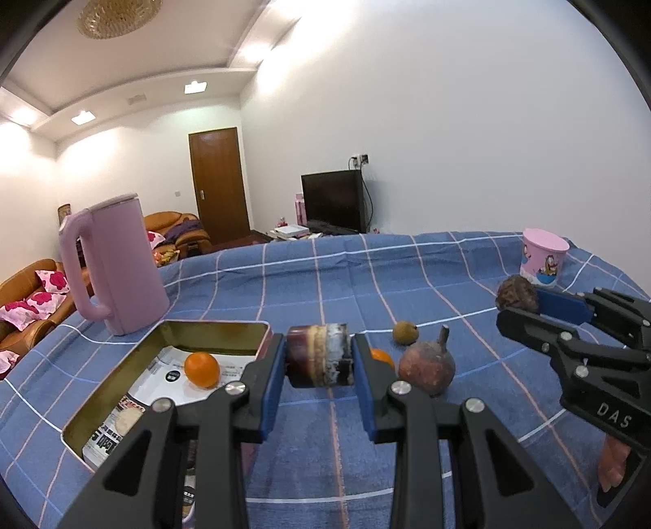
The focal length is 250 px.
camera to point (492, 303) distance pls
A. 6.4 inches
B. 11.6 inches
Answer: B
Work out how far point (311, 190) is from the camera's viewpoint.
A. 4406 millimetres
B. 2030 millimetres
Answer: B
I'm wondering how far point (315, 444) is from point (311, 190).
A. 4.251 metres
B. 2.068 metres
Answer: B
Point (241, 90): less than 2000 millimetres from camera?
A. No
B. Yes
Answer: A
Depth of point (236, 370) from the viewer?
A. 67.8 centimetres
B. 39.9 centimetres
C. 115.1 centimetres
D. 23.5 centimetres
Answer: D
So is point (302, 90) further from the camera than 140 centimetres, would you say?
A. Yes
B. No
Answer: A
